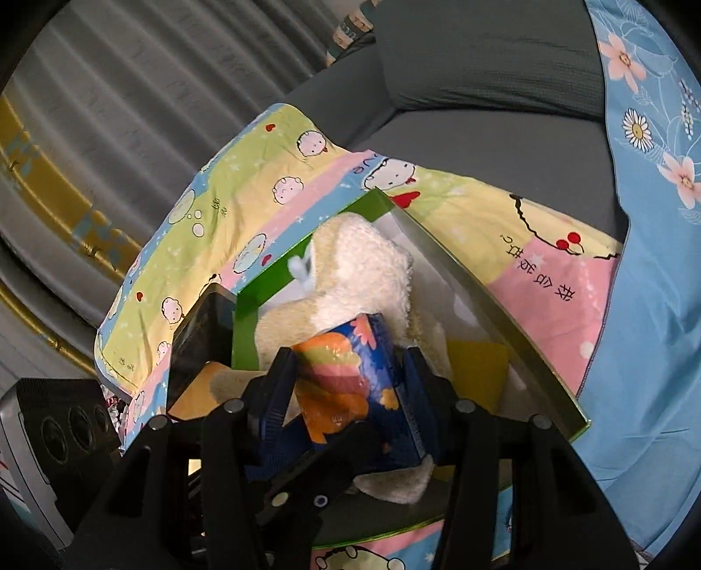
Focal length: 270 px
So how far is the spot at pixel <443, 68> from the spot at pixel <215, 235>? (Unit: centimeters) around 64.0 centimeters
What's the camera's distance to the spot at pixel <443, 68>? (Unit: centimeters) around 39.0 centimeters
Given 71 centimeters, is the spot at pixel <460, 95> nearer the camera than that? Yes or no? yes
